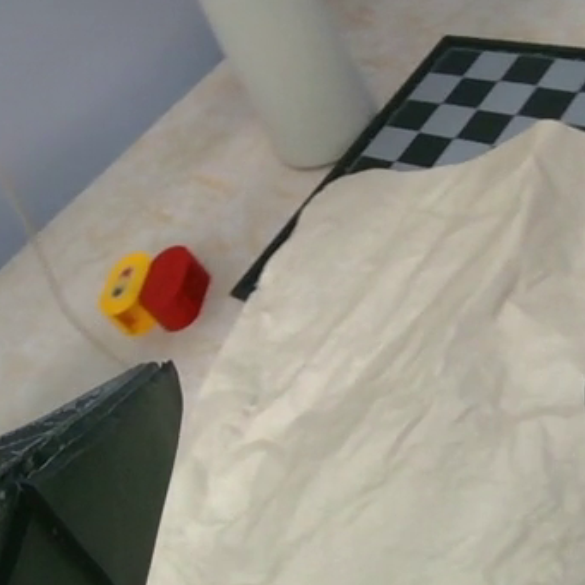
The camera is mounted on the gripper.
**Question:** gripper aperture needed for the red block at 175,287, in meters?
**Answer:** 0.053

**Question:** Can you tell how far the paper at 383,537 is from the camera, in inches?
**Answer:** 15.9

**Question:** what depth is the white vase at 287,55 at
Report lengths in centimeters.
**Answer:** 56.6

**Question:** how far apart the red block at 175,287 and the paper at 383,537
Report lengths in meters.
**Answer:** 0.266

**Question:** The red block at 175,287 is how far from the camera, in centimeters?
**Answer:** 56.7

